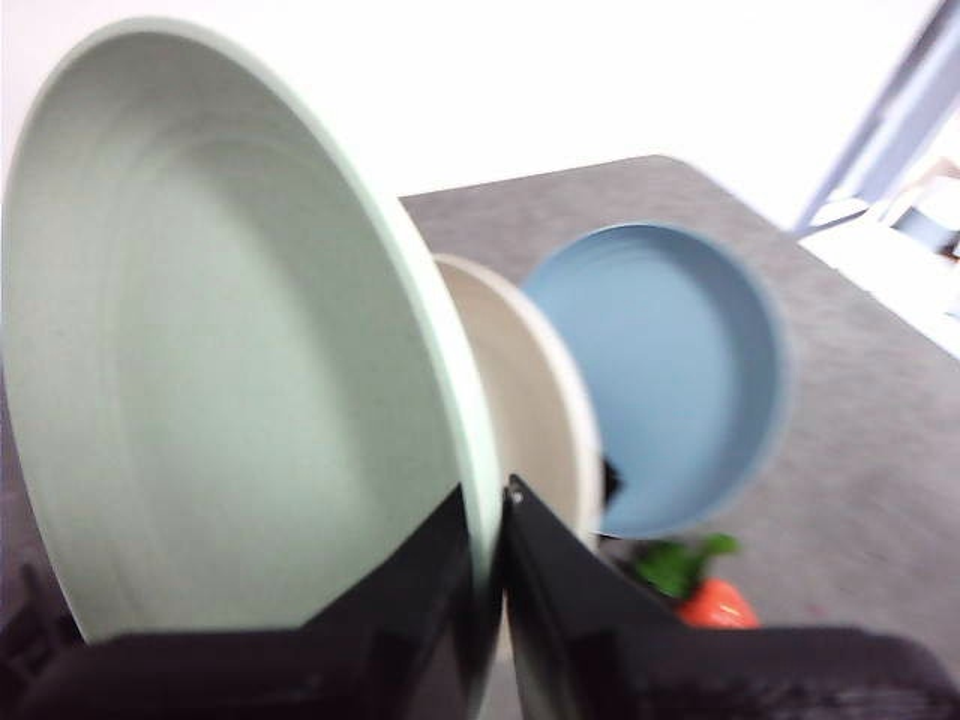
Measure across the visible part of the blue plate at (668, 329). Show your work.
Actual size ≈ 18.9 cm
Edge pixels: (624, 225), (715, 509)
Size in the image = √((715 − 624)² + (509 − 225)²) = 298 px
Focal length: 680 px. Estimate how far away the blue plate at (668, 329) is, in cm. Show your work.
Depth = focal length × actual size / size in the image = 680 × 18.9 / 298 = 43.1 cm
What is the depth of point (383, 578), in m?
0.091
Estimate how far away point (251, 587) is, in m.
0.196
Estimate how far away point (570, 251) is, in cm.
46.1
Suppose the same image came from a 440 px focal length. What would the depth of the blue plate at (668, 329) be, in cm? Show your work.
Depth = focal length × actual size / size in the image = 440 × 18.9 / 298 = 27.9 cm
